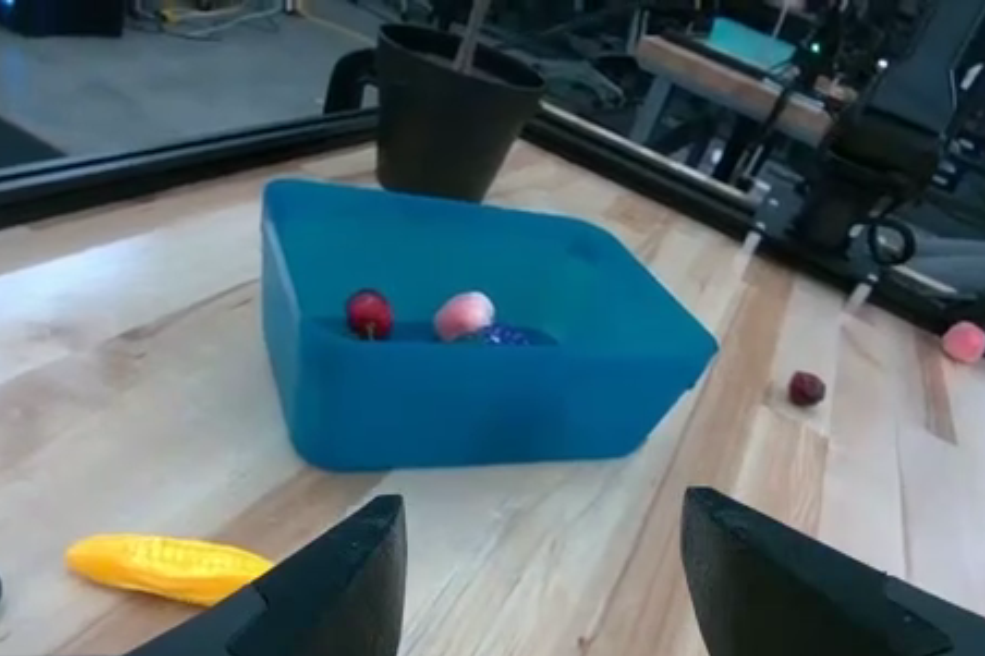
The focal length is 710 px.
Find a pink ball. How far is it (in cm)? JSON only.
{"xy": [465, 314], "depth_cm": 35.7}
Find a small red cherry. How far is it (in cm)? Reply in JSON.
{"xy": [369, 308], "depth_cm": 35.1}
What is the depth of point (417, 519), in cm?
27.6
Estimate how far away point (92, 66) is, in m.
2.740
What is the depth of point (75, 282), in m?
0.324
